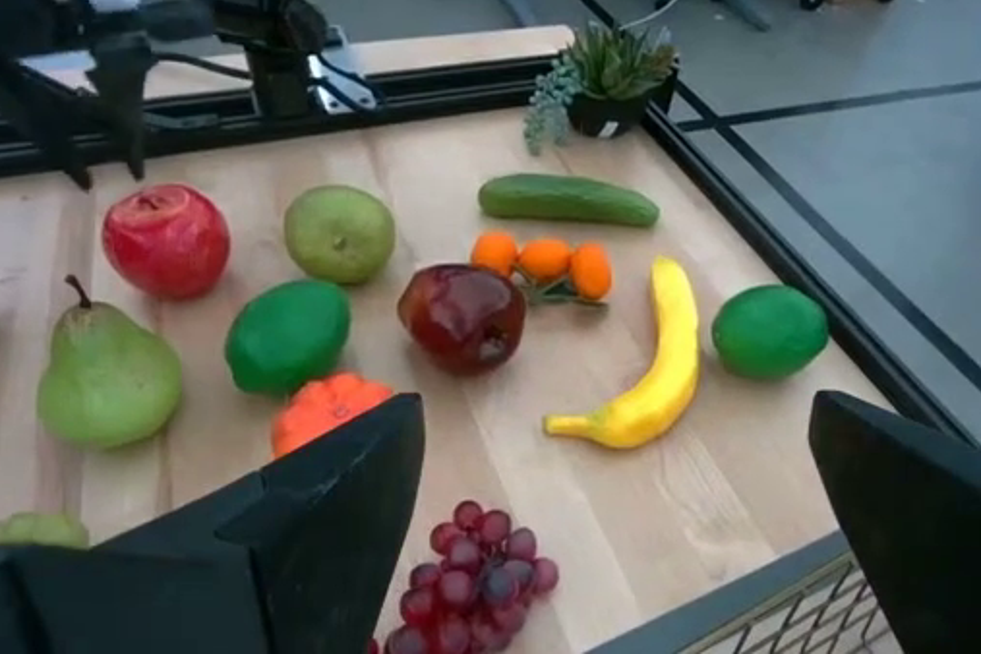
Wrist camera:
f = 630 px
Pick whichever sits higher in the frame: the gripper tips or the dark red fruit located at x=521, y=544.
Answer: The gripper tips are higher in the frame.
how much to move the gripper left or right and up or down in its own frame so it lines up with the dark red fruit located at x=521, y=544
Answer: Aligning the claw with the dark red fruit located at x=521, y=544 in the gripper frame takes 3.0 centimeters left and 18.4 centimeters down.
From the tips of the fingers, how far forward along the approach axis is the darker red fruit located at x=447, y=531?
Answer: 18.2 centimeters or so.
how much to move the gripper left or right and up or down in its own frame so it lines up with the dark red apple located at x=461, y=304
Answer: Move the gripper 7.3 centimeters left and 8.5 centimeters down.
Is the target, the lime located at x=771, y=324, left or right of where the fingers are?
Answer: Right, no doubt.
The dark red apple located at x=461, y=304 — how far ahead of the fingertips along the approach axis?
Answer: 28.6 centimeters or so.
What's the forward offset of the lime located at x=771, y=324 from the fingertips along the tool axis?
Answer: Approx. 30.9 centimeters.
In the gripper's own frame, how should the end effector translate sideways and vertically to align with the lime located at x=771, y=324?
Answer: In the gripper's frame, pointing the fingers straight at the lime located at x=771, y=324 calls for a shift of 13.9 centimeters right and 10.8 centimeters down.
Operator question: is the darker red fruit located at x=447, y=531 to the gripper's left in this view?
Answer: yes
